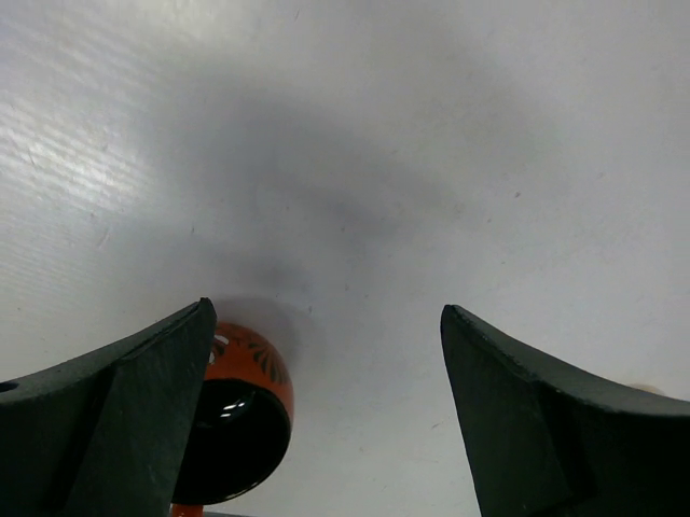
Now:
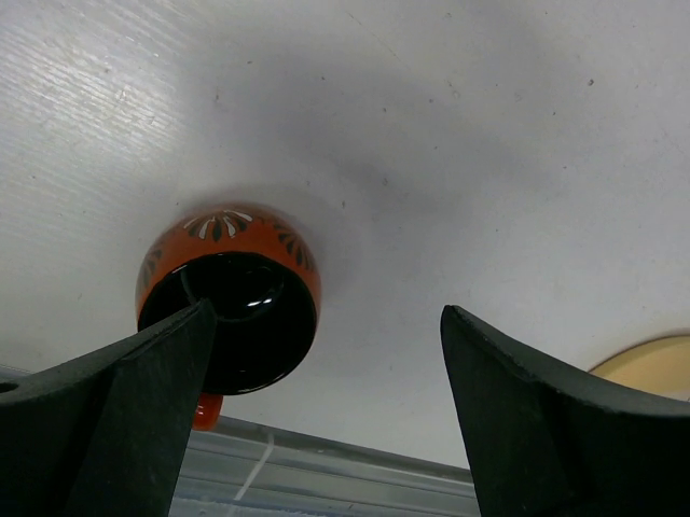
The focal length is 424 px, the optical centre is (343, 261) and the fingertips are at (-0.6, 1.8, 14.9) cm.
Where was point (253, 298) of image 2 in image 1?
[228, 404]
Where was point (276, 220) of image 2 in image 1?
[249, 336]
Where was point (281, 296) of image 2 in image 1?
[253, 403]
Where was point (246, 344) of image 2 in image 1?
[222, 450]
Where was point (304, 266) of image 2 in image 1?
[277, 381]
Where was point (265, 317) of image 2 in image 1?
[239, 421]
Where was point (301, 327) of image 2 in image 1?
[274, 435]
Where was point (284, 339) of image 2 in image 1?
[258, 446]
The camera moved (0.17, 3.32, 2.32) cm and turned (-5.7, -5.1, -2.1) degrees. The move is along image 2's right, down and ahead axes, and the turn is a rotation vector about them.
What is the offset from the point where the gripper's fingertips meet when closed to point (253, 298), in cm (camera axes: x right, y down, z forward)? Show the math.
Match in image 1: (228, 404)
Lens distortion: small
Corrected for the turn = (228, 404) rotated by (5.7, 5.1, 2.1) degrees = (266, 353)
Shift in y = 353 - 298 = 55 px
Pixels from centre = 353 - 261 = 92 px
Depth = (focal length * move down - pixels from centre * move ahead) / shift = (424 * 3.32 - 92 * 2.32) / 55 = (1407.68 - 213.44) / 55 = 1194.24 / 55 = 21.7 cm
Right of the camera = (x - centre x) * depth / focal length = (253 - 343) * 21.7 / 424 = -4.6 cm
Down from the camera = (y - centre y) * depth / focal length = (298 - 261) * 21.7 / 424 = 1.9 cm
From the fingertips = (right, down, depth) - fingertips = (-4.6, 1.9, 21.7) - (-0.6, 1.8, 14.9) = (-4.0, 0.1, 6.8) cm
Is that point where the fingertips would close? no
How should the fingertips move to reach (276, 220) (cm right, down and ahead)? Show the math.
Match in image 1: (249, 336)
Lens distortion: small
Corrected for the turn = (249, 336) rotated by (5.7, 5.1, 2.1) degrees = (287, 290)
Shift in y = 290 - 220 = 70 px
Pixels from centre = 290 - 261 = 29 px
Depth = (focal length * move down - pixels from centre * move ahead) / shift = (424 * 3.32 - 29 * 2.32) / 70 = (1407.68 - 67.28) / 70 = 1340.4 / 70 = 19.1 cm
Right of the camera = (x - centre x) * depth / focal length = (276 - 343) * 19.1 / 424 = -3.0 cm
Down from the camera = (y - centre y) * depth / focal length = (220 - 261) * 19.1 / 424 = -1.8 cm
From the fingertips = (right, down, depth) - fingertips = (-3.0, -1.8, 19.1) - (-0.6, 1.8, 14.9) = (-2.4, -3.6, 4.2) cm
Is that point where the fingertips would close? no
